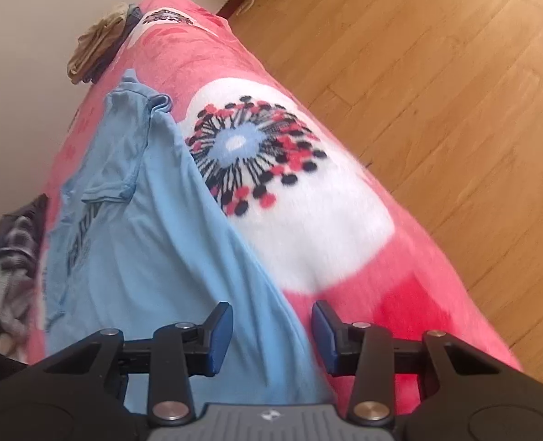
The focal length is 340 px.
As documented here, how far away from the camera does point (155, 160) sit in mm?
292

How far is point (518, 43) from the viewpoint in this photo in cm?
53.7

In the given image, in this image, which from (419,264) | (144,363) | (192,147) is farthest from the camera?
(192,147)

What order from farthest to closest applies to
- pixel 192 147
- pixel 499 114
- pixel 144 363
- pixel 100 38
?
pixel 100 38
pixel 499 114
pixel 192 147
pixel 144 363

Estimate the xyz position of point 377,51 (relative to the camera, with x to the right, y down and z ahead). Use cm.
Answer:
(28.7, -46.0, 81.1)

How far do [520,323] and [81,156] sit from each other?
89.5cm

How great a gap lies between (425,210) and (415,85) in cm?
31.4

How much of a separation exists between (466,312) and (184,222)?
0.182 metres

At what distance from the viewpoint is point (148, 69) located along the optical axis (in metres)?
0.425

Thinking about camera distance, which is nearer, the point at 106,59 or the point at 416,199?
the point at 416,199

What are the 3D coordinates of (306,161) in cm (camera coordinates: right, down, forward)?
(2.2, -3.7, 21.1)

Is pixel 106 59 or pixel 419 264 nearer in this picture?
pixel 419 264

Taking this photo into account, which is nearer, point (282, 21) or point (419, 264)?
point (419, 264)

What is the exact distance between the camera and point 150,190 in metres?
0.274

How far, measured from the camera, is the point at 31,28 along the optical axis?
1.165 m

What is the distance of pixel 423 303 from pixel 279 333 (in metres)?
0.071

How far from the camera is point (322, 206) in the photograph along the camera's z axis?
187mm

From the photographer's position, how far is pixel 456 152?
23.67 inches

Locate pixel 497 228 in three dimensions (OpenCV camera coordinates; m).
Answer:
(0.399, 0.011, 0.508)

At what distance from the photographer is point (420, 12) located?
29.35 inches

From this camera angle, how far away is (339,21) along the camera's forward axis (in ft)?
3.137

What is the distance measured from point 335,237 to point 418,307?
56 millimetres

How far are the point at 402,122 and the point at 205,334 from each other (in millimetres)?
735
